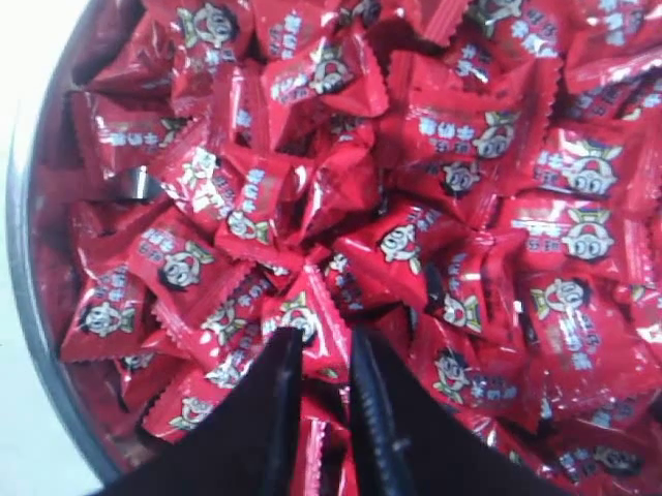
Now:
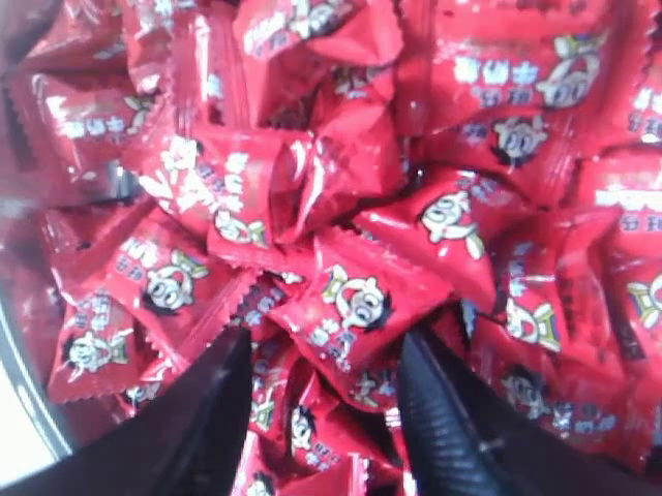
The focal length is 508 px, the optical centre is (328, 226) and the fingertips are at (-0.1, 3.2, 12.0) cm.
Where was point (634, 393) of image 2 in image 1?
[530, 370]
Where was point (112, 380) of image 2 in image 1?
[115, 346]
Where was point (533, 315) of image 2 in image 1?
[463, 304]
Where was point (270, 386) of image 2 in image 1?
[251, 358]
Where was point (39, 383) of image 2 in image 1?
[53, 345]
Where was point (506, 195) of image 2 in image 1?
[447, 222]
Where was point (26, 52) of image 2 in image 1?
[90, 77]
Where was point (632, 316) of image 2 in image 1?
[531, 311]
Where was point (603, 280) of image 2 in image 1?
[513, 284]
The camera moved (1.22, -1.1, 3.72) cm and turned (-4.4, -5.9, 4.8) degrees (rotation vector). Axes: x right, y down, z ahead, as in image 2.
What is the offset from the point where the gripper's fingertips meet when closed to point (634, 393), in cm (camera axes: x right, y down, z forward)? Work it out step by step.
Match in image 1: (530, 370)
Lens distortion: small
Without the rotation = (530, 370) rotated by (4.4, 5.9, -4.8) degrees = (599, 315)
Disparity in y = 315 - 393 = -78 px
Pixels from centre = 315 - 226 = 89 px
Depth = (focal length · move down - pixels from centre · move ahead) / disparity = (508 · (-1.1) - 89 · 3.72) / (-78) = (-558.8 - 331.08) / (-78) = -889.88 / (-78) = 11.4 cm
Right of the camera = (x - centre x) · depth / focal length = (634 - 328) · 11.4 / 508 = 6.9 cm
Down from the camera = (y - centre y) · depth / focal length = (393 - 226) · 11.4 / 508 = 3.7 cm
From the fingertips = (right, down, depth) - fingertips = (6.9, 3.7, 11.4) - (-0.1, 3.2, 12.0) = (7.0, 0.5, -0.6) cm
Between the fingers? no
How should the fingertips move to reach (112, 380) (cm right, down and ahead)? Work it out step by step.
Match in image 1: (115, 346)
Lens distortion: small
Without the rotation = (115, 346) rotated by (4.4, 5.9, -4.8) degrees = (185, 316)
Disparity in x = 185 - 112 = 73 px
Pixels from centre = 185 - 328 = -143 px
Depth = (focal length · move right - pixels from centre · move ahead) / disparity = (508 · 1.22 - (-143) · 3.72) / 73 = (619.76 - (-531.96)) / 73 = 1151.72 / 73 = 15.8 cm
Right of the camera = (x - centre x) · depth / focal length = (112 - 328) · 15.8 / 508 = -6.7 cm
Down from the camera = (y - centre y) · depth / focal length = (380 - 226) · 15.8 / 508 = 4.8 cm
From the fingertips = (right, down, depth) - fingertips = (-6.7, 4.8, 15.8) - (-0.1, 3.2, 12.0) = (-6.6, 1.6, 3.8) cm
Between the fingers? no
